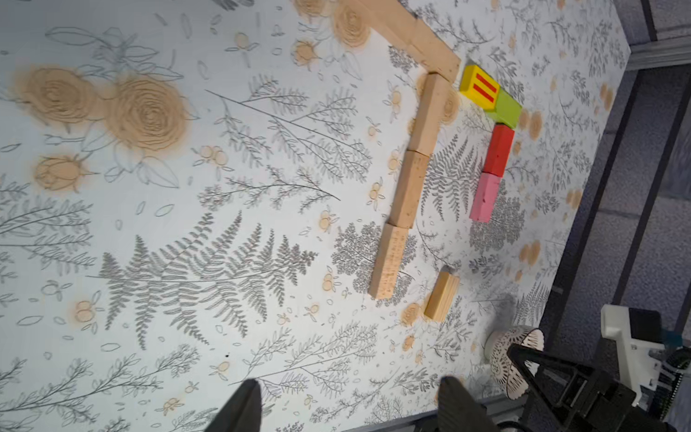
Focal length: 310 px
measured depth of the long stem @ (412,178) (cm) = 32.2
3D distance between the long stem @ (412,178) and the point at (604,103) (cm) = 55.3
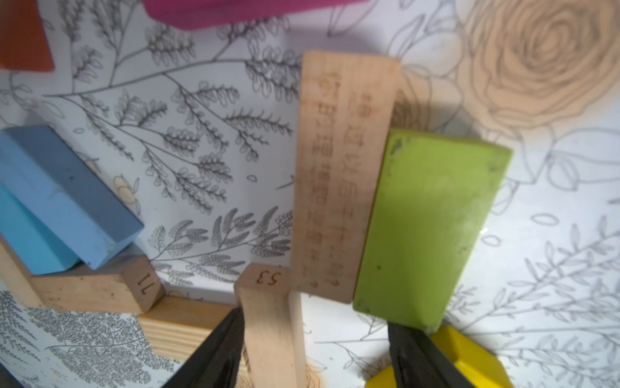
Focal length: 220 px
measured depth of the long engraved tan block @ (338,174) (cm) = 6.3
3D distance between the long engraved tan block @ (338,174) and the point at (300,64) (cm) = 3.5
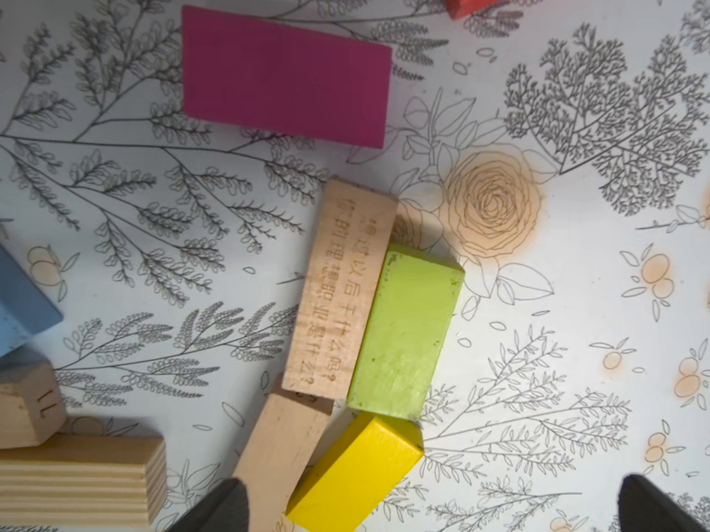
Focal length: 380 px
measured depth of the point at (247,375) (cm) = 16.5
3D distance between the green block @ (406,329) and the engraved tan block @ (333,292) (cm) = 2.9
